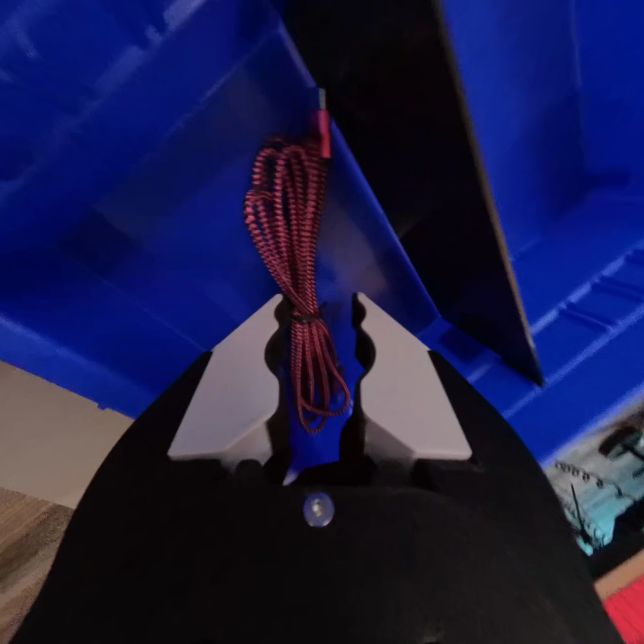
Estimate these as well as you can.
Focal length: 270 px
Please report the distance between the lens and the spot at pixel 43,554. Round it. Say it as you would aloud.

One hundred seven centimetres

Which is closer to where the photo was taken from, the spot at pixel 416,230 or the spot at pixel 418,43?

The spot at pixel 418,43

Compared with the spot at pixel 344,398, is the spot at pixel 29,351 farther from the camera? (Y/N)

N

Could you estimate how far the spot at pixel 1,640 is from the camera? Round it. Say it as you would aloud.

One hundred twenty-two centimetres

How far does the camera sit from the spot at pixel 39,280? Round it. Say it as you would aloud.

Ten centimetres

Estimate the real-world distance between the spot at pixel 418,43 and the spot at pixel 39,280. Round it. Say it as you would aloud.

Fourteen centimetres

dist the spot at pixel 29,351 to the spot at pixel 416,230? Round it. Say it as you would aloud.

Sixteen centimetres

